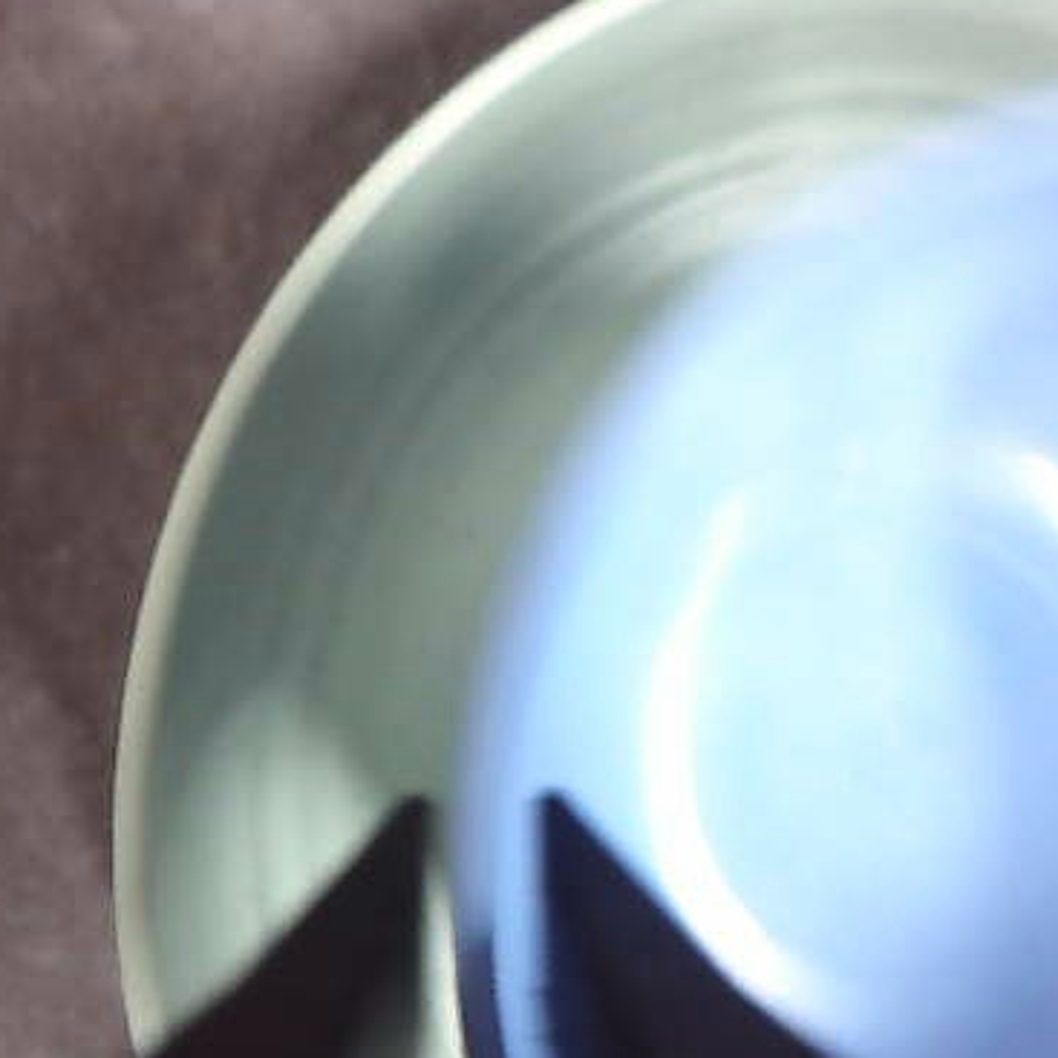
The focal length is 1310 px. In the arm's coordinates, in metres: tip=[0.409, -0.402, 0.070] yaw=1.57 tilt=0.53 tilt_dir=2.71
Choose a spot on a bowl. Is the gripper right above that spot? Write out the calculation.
Bowl: at (987, 693)
Spot straight below the gripper: (491, 828)
Offset right in the picture ≈ 0.063 m
Offset up in the picture ≈ 0.012 m
Picture right, in the arm's axes = (cos(yaw), sin(yaw)) = (cos(1.57), sin(1.57)) = (0.001, 1.000)
Picture up, in the arm's axes = (-sin(yaw), cos(yaw)) = (-1.000, 0.001)
Move = offset right × picture right + offset up × picture up = 0.063 × (0.001, 1.000) + 0.012 × (-1.000, 0.001) = (-0.012, 0.063) m
Goal = tip + move = (0.409, -0.402) + (-0.012, 0.063) = (0.397, -0.339) m
Length of the move = √((-0.012)² + 0.063²) = 0.064 m
Lined up (within 0.02 m)? 0.064 ≥ 0.02, so no
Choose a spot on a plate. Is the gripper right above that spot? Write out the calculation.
Plate: at (356, 488)
Spot straight below the gripper: (491, 828)
Offset right in the picture ≈ -0.010 m
Offset up in the picture ≈ 0.036 m
Picture right, in the arm's axes = (cos(yaw), sin(yaw)) = (cos(1.57), sin(1.57)) = (0.001, 1.000)
Picture up, in the arm's axes = (-sin(yaw), cos(yaw)) = (-1.000, 0.001)
Move = offset right × picture right + offset up × picture up = -0.010 × (0.001, 1.000) + 0.036 × (-1.000, 0.001) = (-0.036, -0.010) m
Goal = tip + move = (0.409, -0.402) + (-0.036, -0.010) = (0.373, -0.412) m
Length of the move = √((-0.036)² + (-0.010)²) = 0.037 m
Lined up (within 0.02 m)? 0.037 ≥ 0.02, so no
